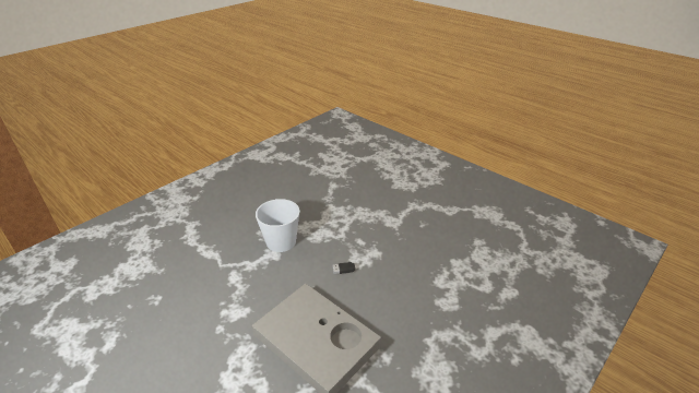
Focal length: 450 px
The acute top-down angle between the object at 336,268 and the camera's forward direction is 80°.
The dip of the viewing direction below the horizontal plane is 37°.
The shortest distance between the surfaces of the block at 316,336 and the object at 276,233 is 11.5 centimeters.
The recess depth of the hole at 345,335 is 1.8 centimeters.
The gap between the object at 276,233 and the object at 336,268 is 10.0 centimeters.
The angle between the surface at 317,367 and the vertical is 90°.
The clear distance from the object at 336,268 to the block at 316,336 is 6.6 centimeters.
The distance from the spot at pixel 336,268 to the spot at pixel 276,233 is 13.5 centimeters.
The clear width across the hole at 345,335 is 5.1 centimeters.
